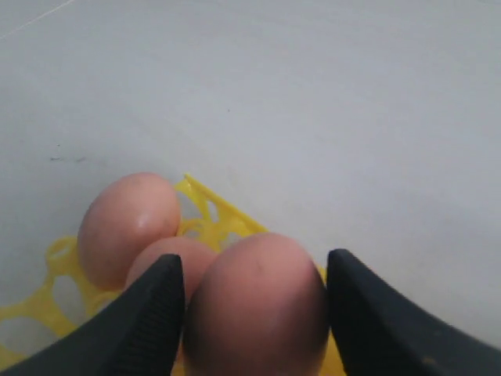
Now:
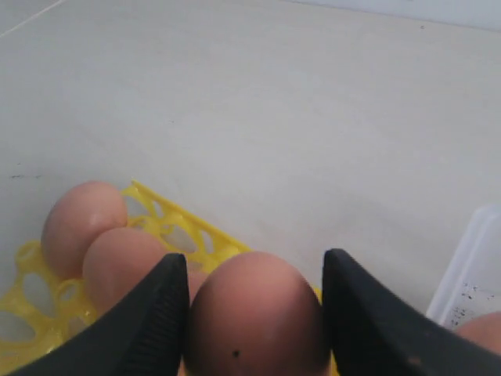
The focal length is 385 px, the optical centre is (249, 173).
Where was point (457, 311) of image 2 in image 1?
out of view
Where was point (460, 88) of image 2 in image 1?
out of view
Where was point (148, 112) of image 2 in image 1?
[202, 98]
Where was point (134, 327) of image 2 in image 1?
on the gripper
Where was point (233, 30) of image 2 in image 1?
[300, 14]
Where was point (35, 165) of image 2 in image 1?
[77, 148]
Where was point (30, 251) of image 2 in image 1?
[65, 249]
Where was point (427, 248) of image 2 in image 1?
out of view
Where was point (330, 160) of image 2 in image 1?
[424, 169]
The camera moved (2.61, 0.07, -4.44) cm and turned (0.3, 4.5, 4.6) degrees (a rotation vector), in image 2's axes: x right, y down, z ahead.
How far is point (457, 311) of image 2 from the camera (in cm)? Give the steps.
Match in image 1: out of view, so can't triangulate
Depth ≈ 19.4 cm
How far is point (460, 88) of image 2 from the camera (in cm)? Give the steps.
Match in image 1: out of view, so can't triangulate
Depth ≈ 30.7 cm
